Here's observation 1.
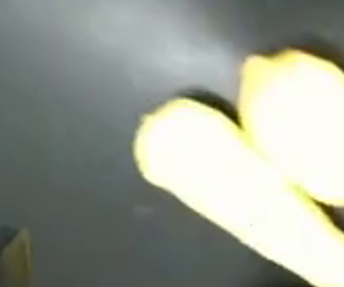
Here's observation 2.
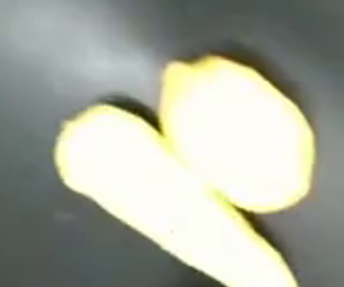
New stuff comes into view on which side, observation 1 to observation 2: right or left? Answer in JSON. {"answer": "right"}
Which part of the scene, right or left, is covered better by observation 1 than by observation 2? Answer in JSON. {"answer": "left"}
